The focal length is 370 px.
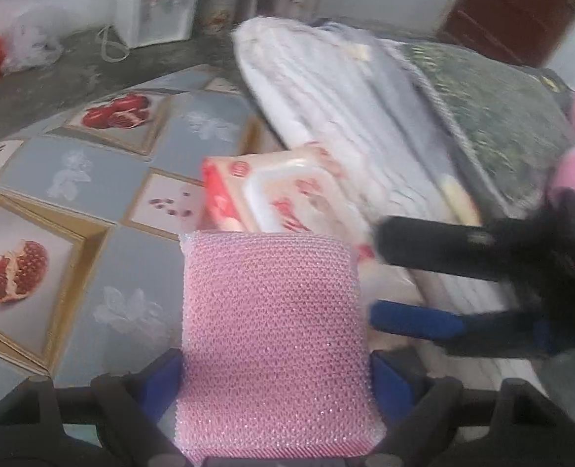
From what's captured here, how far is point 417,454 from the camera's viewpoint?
6.1 centimetres

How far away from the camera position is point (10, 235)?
0.231 meters

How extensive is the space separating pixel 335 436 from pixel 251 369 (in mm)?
41

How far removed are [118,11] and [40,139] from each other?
132.4 cm

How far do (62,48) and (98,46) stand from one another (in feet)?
0.509

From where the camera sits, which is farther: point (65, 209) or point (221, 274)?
point (65, 209)

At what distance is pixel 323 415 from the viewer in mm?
125

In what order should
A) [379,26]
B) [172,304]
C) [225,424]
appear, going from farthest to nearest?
[379,26], [172,304], [225,424]

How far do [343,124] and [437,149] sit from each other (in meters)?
0.101

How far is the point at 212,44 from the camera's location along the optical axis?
54.81 inches

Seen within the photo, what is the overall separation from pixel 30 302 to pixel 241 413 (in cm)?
18.6

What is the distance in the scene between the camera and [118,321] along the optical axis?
0.227 meters

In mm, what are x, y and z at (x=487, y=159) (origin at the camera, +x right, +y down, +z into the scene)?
(223, -87, 367)

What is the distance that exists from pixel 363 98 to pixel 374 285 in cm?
17.4

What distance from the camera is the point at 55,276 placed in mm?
229

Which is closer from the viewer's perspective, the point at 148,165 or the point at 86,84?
the point at 148,165

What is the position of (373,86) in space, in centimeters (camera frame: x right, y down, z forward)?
(8.5, -14.7, 34.2)

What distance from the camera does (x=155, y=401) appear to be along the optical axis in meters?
0.103

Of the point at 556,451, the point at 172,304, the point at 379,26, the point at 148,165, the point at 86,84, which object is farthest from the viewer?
the point at 379,26

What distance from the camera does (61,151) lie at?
0.932ft

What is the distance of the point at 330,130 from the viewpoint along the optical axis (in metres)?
0.284

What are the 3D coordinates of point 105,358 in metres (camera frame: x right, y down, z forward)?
(-0.118, 0.079, 0.209)

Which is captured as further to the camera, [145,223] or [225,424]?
[145,223]
